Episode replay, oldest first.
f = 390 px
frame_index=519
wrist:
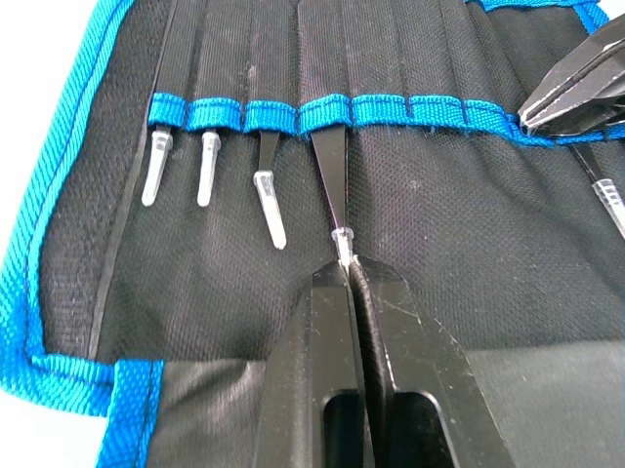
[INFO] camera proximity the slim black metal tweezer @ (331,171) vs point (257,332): Point (257,332)
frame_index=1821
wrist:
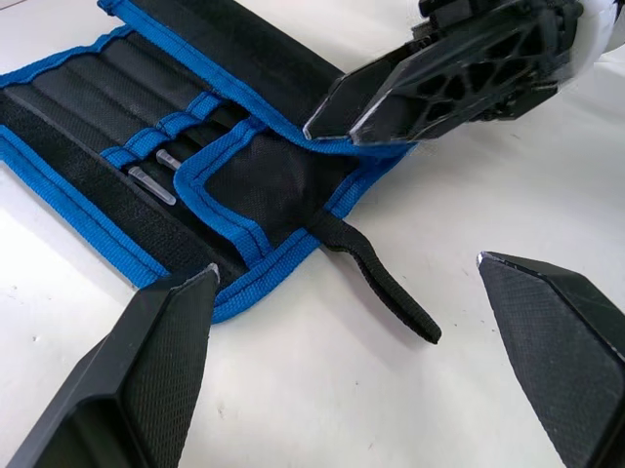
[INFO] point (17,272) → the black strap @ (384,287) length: 13.4 cm
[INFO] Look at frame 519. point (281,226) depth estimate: 10.8 cm
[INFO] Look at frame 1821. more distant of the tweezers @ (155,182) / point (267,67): Point (267,67)
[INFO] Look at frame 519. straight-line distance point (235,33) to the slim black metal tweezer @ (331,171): 6.7 cm
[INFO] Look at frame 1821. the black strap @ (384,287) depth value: 14.8 cm
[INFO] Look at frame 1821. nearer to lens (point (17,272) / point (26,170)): Point (17,272)
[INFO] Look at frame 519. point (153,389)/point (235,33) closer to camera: Point (153,389)
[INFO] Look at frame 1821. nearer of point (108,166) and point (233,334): Point (233,334)
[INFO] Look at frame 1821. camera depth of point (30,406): 11.2 cm
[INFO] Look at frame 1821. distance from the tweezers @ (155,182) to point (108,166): 2.2 cm
